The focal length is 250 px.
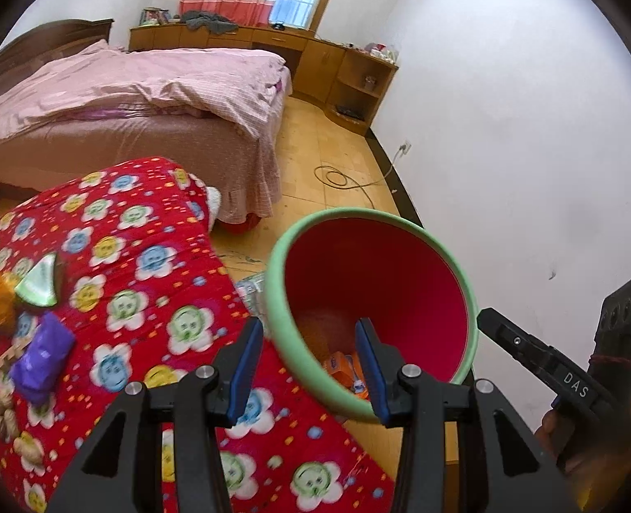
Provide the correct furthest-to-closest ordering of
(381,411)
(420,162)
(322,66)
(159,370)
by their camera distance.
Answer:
(322,66) > (420,162) > (159,370) > (381,411)

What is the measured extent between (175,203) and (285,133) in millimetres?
1747

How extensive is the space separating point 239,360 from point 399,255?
28.9cm

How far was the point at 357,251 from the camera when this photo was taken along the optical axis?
13.29 inches

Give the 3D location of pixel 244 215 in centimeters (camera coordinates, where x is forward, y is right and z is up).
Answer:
(83.8, -24.2, 14.1)

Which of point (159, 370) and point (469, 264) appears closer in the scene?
point (159, 370)

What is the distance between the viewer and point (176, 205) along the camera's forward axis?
0.244 meters

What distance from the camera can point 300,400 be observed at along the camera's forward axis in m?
0.158

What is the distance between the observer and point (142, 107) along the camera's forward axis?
1.829 feet

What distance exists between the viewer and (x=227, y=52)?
1.356 m

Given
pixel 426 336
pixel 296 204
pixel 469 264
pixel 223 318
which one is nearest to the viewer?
pixel 223 318

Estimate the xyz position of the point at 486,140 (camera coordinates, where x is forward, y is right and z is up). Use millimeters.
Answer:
(838, 753, 510)

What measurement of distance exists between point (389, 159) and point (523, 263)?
1.302 metres

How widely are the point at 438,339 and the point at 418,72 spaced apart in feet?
6.253

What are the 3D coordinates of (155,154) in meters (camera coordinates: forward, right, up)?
(0.623, -0.496, 0.319)

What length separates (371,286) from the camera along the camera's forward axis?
379 mm

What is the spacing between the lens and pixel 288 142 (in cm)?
164.9

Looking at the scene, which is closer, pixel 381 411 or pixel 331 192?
pixel 381 411

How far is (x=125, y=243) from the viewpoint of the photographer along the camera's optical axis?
0.630ft

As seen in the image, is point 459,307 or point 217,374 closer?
point 217,374

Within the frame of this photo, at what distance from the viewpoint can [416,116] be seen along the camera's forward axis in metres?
1.403

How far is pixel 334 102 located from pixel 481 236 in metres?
2.152

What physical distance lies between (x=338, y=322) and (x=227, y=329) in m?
0.295
